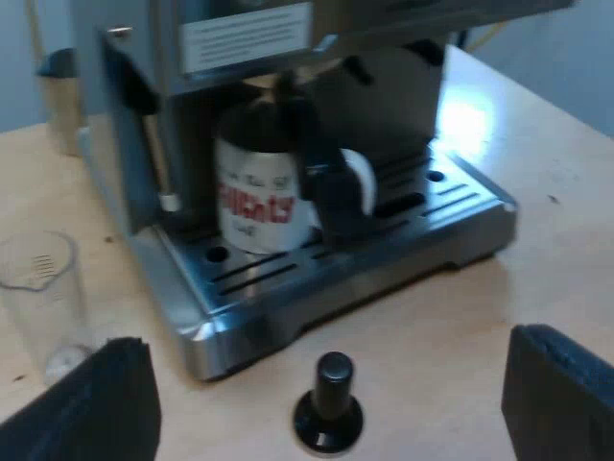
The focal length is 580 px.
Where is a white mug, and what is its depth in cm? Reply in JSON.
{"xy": [265, 218], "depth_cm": 42.2}
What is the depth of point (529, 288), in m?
0.521
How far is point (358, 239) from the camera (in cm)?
27.3
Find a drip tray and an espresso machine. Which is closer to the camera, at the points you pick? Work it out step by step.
Drip tray: at (442, 215), depth ≈ 50.0 cm
Espresso machine: at (165, 64), depth ≈ 28.0 cm
Comparison: 28.0 < 50.0
Closer: espresso machine
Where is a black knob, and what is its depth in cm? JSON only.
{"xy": [327, 413], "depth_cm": 38.0}
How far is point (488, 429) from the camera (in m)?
0.414
